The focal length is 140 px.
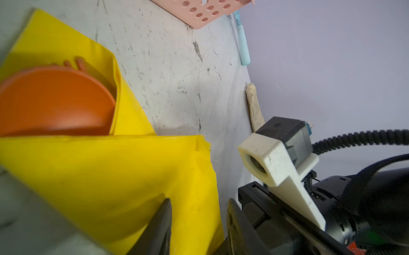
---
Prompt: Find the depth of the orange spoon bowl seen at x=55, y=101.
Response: 60 mm

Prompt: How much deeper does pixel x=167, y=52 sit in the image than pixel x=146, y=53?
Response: 24 mm

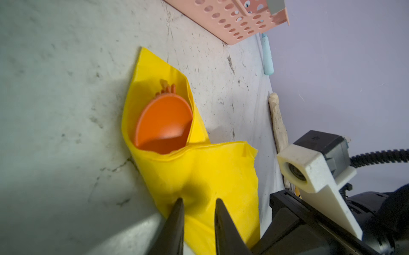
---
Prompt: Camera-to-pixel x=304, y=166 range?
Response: 109 mm

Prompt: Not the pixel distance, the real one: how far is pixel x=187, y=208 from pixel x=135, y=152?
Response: 50 mm

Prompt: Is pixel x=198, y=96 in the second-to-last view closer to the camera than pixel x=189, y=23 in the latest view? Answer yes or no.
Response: no

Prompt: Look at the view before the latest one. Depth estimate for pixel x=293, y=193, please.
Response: 116 mm

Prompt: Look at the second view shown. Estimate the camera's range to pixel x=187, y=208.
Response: 96 mm

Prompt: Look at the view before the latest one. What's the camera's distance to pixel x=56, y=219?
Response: 63 mm

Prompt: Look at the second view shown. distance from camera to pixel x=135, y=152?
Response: 75 mm

